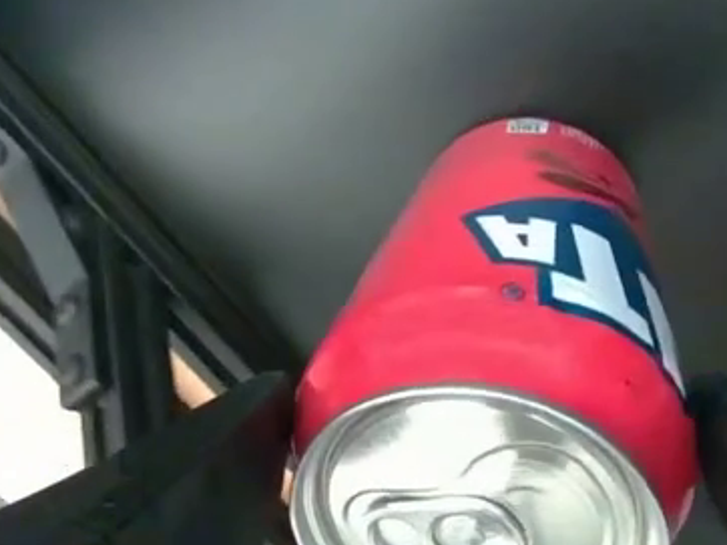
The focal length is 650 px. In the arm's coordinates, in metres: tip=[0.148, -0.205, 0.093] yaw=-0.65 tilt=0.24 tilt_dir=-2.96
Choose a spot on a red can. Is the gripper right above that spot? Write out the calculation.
Red can: pixel (505, 362)
Spot straight below the gripper: (487, 401)
Gap right in the image ≈ 0.003 m
Gap up in the image ≈ 0.019 m
Image right, in the arm's axes = (cos(yaw), sin(yaw)) = (cos(-0.65), sin(-0.65)) = (0.796, -0.605)
Image up, in the arm's axes = (-sin(yaw), cos(yaw)) = (0.605, 0.796)
Move = gap right * image right + gap up * image up = 0.003 * (0.796, -0.605) + 0.019 * (0.605, 0.796) = (0.014, 0.013) m
New position = tip + move = (0.148, -0.205) + (0.014, 0.013) = (0.162, -0.192) m
Distance to move = sqrt(0.014^2 + 0.013^2) = 0.019 m
Lined up (within 0.02 m)? 0.019 < 0.02, so yes
